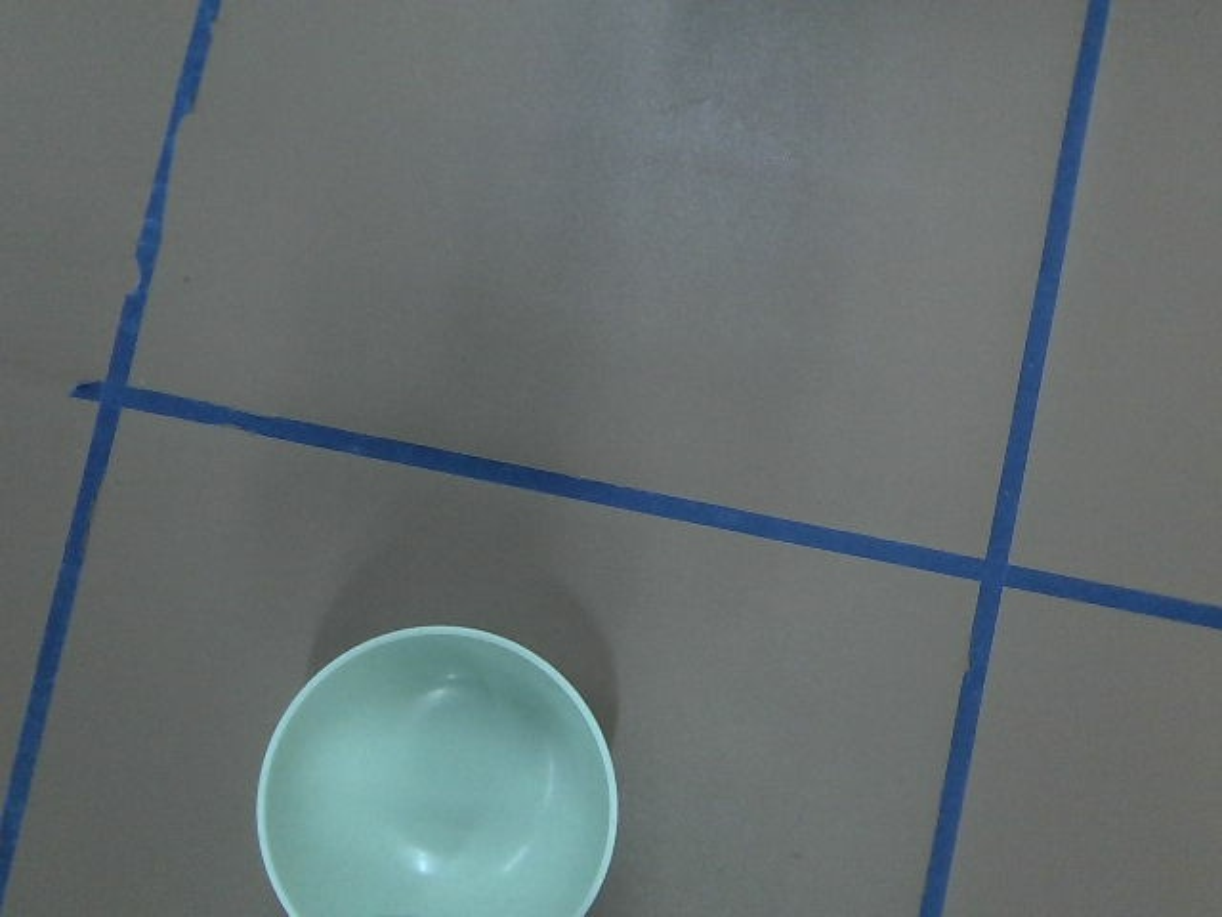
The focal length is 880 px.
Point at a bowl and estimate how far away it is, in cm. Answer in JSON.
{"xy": [440, 774], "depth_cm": 37.7}
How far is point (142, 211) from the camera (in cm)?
39.6
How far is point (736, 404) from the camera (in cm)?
39.4
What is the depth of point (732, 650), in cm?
38.8
